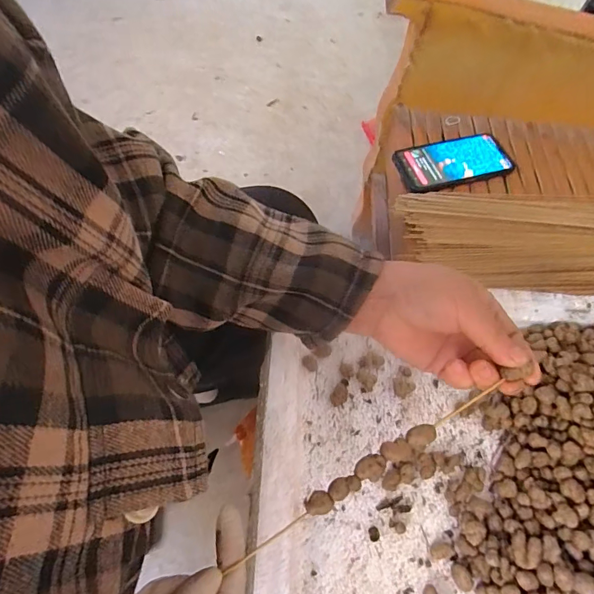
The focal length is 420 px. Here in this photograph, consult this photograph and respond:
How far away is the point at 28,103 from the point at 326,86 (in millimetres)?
1274

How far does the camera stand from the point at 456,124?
647 mm

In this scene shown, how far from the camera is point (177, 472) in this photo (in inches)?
6.86

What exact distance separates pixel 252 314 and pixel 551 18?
589 mm

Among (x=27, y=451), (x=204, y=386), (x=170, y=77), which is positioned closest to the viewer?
(x=27, y=451)

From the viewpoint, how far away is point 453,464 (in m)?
0.374

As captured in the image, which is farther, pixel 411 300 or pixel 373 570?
pixel 373 570

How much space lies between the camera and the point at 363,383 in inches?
16.08

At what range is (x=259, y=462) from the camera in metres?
0.336

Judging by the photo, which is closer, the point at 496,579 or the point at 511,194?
the point at 496,579

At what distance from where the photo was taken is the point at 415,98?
0.730 metres

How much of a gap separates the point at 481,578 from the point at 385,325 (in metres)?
0.232

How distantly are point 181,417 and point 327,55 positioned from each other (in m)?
1.432

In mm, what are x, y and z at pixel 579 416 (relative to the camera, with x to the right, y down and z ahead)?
(245, 103, 362)

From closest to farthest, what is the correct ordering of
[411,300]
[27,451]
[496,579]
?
[27,451], [411,300], [496,579]

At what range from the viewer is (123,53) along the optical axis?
4.059 feet

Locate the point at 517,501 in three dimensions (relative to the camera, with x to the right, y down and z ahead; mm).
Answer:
(190, 176, 360)

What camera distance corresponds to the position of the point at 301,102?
118.7 cm

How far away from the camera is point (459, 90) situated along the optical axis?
699 millimetres

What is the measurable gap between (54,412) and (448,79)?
754mm

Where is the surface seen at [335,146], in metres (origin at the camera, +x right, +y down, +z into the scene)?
(0.103, -0.398, 1.106)

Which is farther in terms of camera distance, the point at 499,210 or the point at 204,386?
the point at 204,386

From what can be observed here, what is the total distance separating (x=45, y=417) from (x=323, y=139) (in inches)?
43.22
